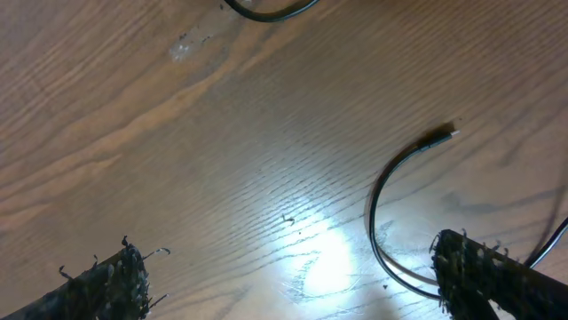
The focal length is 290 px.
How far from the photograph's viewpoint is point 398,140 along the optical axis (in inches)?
9.53

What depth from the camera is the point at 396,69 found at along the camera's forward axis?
0.228 meters

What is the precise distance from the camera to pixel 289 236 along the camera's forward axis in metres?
0.277

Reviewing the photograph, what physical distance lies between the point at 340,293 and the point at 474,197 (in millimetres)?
153

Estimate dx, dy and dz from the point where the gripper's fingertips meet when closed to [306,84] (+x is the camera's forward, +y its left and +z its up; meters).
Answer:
(0.145, -0.021, 0.097)

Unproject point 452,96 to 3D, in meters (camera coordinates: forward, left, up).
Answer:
(0.228, -0.136, 0.050)

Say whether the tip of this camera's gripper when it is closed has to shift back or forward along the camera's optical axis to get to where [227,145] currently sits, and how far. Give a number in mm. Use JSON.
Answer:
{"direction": "forward", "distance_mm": 167}

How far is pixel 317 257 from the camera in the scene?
280 mm

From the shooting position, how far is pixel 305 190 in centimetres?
26.4

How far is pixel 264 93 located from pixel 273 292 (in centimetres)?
19.9

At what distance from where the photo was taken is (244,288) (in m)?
0.299

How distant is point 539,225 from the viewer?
24.6 cm

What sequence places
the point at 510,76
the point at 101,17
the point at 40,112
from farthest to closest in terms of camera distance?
the point at 40,112
the point at 101,17
the point at 510,76

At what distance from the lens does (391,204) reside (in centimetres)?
25.7

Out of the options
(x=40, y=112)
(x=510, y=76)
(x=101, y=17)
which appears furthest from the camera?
(x=40, y=112)

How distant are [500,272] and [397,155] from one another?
187 millimetres

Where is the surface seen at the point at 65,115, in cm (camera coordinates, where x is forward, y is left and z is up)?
(27.5, 20.8, 4.2)

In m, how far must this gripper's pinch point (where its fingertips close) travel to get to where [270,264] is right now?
0.206

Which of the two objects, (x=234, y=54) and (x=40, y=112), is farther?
(x=40, y=112)

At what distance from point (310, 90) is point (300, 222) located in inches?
4.79

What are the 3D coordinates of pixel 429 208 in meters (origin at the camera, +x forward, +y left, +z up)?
(0.254, -0.131, -0.044)

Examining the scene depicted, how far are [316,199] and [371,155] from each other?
0.063m

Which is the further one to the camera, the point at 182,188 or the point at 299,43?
the point at 182,188

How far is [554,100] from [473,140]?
0.062 meters

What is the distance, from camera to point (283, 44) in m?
0.234

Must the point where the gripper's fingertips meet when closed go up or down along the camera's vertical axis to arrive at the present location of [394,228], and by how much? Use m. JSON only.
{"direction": "down", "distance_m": 0.028}
